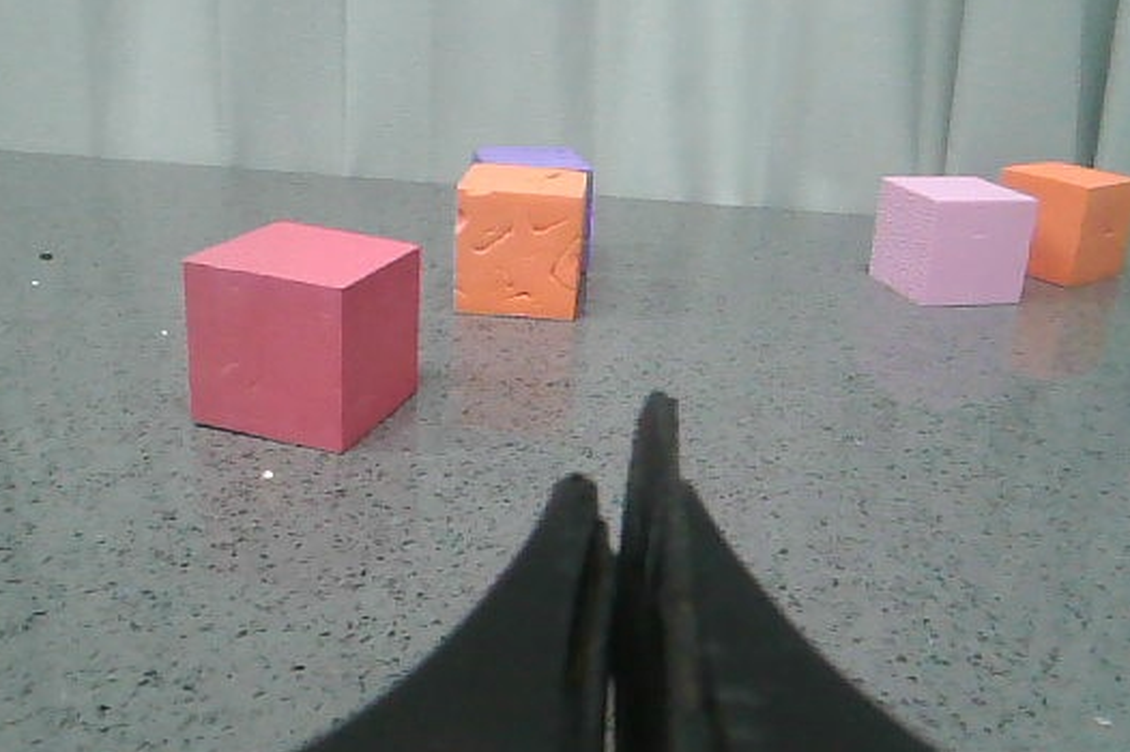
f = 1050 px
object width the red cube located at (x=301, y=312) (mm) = 81
